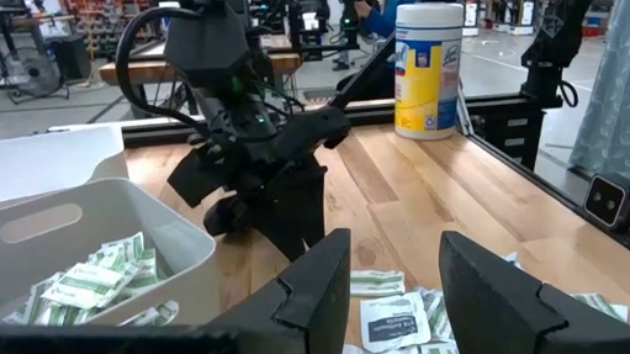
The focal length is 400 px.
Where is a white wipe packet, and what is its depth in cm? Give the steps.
Location: (393, 318)
Edges: (361, 327), (426, 317)
Apparent span = √((426 − 361)² + (327 − 317)²) = 66 px
Actual span ≈ 4.8 cm
Depth = focal length × actual span ÷ apparent span = 400 × 4.8 ÷ 66 = 29.1 cm
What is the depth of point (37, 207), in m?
0.34
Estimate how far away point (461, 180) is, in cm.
50.6
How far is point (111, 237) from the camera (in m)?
0.37
